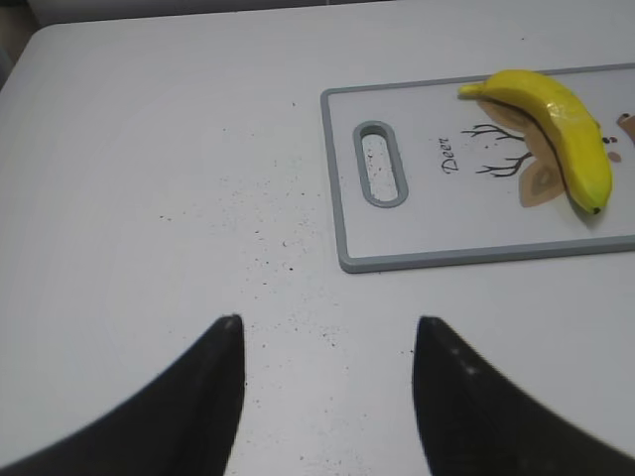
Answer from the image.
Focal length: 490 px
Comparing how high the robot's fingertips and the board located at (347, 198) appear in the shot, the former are lower.
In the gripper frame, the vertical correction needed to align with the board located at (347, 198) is 6 cm down.
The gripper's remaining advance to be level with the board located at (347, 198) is 30 cm.
